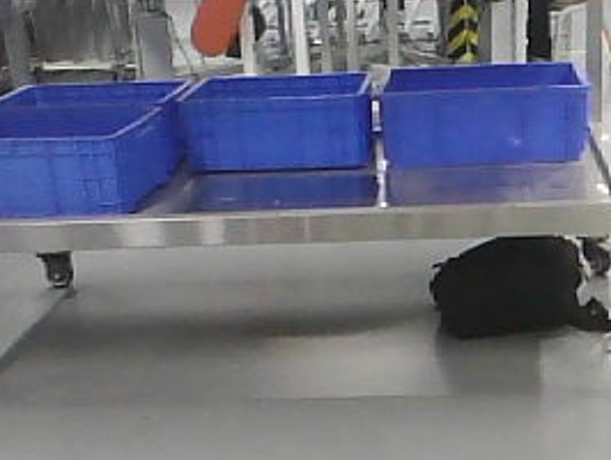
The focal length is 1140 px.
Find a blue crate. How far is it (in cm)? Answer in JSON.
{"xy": [451, 113], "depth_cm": 240.1}
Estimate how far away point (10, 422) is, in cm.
221.1
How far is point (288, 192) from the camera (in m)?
2.285
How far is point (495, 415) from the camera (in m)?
2.137
